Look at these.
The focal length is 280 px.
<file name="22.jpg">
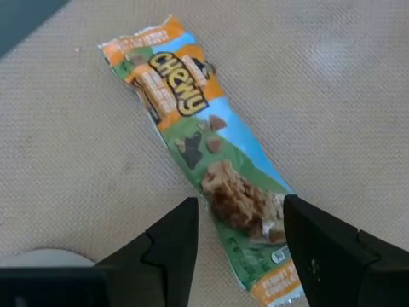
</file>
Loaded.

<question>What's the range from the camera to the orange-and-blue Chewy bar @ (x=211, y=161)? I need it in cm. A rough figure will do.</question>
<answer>around 11 cm</answer>
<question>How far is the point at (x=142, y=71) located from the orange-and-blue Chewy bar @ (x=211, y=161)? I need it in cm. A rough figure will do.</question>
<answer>around 5 cm</answer>
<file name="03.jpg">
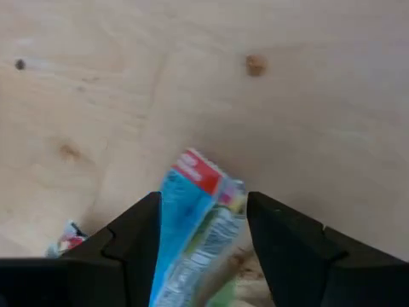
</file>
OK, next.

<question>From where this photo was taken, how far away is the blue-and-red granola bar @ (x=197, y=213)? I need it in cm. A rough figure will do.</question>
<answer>around 12 cm</answer>
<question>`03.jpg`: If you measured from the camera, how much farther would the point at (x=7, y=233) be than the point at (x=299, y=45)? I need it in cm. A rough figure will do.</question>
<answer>around 5 cm</answer>
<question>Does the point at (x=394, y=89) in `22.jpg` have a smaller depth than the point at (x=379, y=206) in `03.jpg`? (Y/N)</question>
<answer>N</answer>
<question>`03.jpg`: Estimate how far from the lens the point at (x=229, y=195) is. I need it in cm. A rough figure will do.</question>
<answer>around 12 cm</answer>
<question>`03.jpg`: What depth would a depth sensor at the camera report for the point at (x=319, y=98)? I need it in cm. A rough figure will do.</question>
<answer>around 11 cm</answer>
